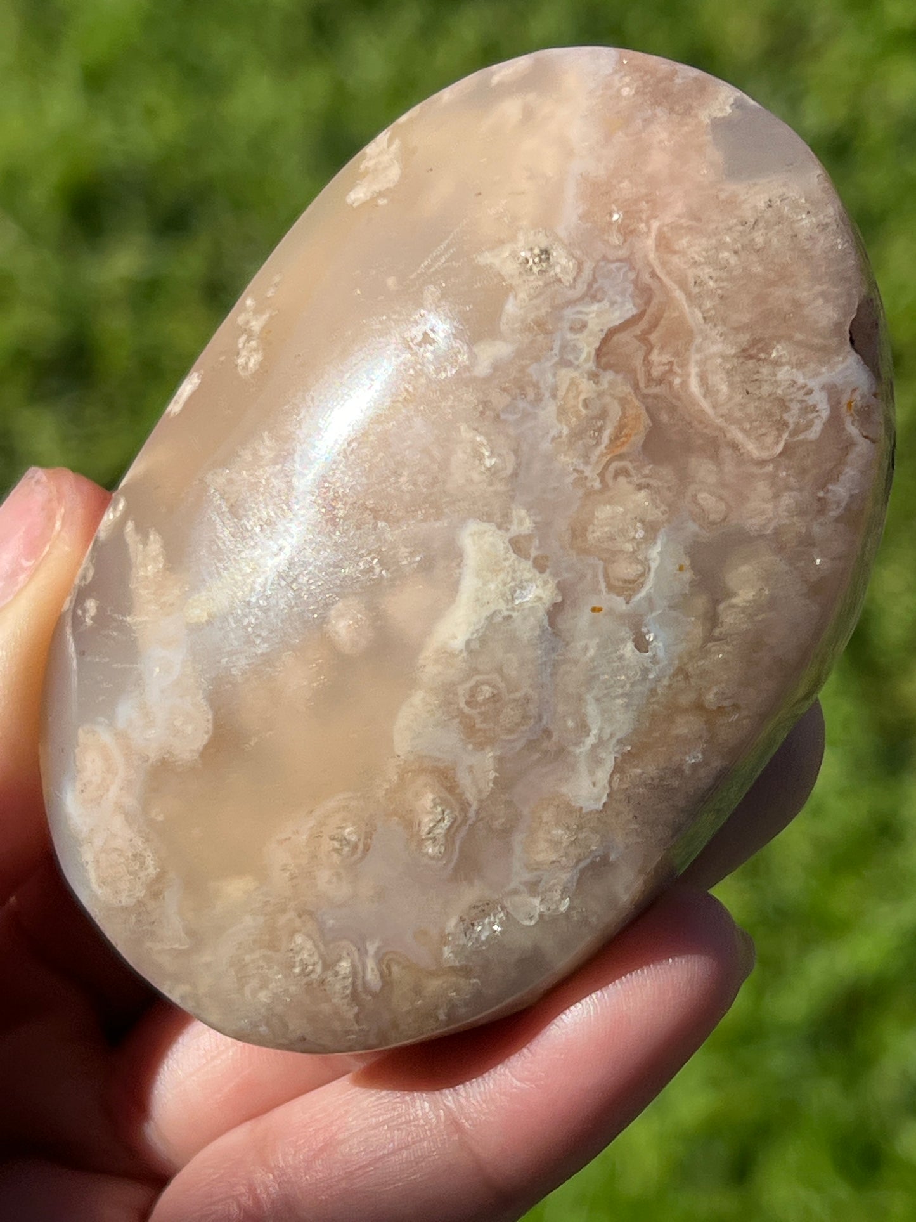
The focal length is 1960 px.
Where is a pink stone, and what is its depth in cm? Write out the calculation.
Pixel: (477, 561)
Endpoints: (191, 1008), (755, 106)
Apparent size = sqrt((755 - 191)^2 + (1008 - 106)^2) = 1064 px
Physical size: about 7.3 cm
Distance = focal length * physical size / apparent size = 1960 * 7.3 / 1064 = 13.4 cm
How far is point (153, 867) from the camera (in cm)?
13.7
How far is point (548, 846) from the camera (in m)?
0.134
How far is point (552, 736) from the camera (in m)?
0.133
